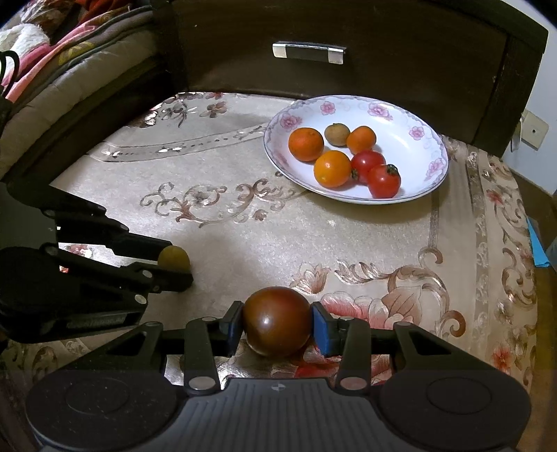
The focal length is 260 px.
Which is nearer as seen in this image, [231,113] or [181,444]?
[181,444]

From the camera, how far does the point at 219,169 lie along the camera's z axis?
0.859 ft

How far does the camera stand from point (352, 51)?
0.766ft

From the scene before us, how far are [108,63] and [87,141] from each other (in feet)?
0.44

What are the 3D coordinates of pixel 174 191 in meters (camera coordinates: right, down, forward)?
(-0.110, -0.056, 0.249)

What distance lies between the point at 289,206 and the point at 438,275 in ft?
0.45

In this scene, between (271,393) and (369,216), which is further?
(369,216)

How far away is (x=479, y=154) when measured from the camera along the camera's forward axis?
0.783 ft

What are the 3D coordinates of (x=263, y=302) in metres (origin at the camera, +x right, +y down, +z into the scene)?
(-0.009, 0.028, 0.124)

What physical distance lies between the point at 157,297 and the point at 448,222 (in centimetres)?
25.8

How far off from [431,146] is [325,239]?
15.6 centimetres

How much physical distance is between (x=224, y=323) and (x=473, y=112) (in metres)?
0.34

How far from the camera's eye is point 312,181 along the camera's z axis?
225 mm

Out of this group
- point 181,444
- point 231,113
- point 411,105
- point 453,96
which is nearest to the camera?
point 181,444

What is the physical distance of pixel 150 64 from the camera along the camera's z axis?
342 millimetres

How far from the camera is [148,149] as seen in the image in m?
0.30

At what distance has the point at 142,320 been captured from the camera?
17.5 centimetres

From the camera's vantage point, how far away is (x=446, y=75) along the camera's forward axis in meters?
0.20

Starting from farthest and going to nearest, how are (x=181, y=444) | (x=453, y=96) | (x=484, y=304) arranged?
(x=453, y=96) → (x=484, y=304) → (x=181, y=444)

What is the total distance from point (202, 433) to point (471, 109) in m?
0.36

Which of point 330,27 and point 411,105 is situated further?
point 411,105

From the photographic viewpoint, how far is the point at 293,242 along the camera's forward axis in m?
0.20

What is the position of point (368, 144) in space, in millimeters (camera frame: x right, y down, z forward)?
(86, -98, 228)
